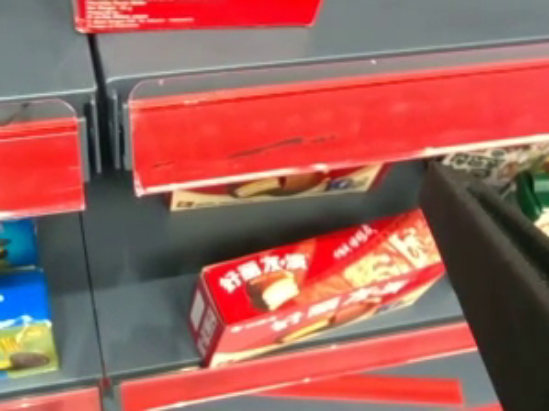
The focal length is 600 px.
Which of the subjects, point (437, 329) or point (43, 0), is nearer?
point (43, 0)

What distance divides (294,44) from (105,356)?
17.62 inches

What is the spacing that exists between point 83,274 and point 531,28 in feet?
1.624

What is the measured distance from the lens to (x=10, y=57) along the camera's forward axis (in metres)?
0.222

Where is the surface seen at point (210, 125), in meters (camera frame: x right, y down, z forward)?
(-0.027, -0.032, 0.241)

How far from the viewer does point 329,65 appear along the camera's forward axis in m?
0.255

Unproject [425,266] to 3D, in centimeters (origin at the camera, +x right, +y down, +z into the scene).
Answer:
(14.0, 5.9, 61.9)

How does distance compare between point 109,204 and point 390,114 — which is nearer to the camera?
point 390,114

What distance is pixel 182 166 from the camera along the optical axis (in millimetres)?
248

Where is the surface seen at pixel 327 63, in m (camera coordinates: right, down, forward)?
(0.020, -0.059, 0.254)

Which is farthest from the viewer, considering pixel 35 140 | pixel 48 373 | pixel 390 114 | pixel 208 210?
pixel 208 210

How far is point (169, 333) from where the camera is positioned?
0.626 metres

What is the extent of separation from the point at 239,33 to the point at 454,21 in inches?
3.84

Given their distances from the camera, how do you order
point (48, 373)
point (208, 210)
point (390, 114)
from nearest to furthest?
point (390, 114)
point (48, 373)
point (208, 210)

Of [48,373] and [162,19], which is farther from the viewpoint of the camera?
[48,373]

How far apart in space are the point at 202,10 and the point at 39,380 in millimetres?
464

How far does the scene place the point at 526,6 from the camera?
11.67 inches

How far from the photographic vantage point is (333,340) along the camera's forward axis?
674 millimetres

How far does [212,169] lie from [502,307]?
163 millimetres

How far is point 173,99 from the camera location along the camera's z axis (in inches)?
9.07

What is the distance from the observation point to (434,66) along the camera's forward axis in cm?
27.1

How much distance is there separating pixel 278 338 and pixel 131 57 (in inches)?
16.90

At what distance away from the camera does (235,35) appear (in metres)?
0.250
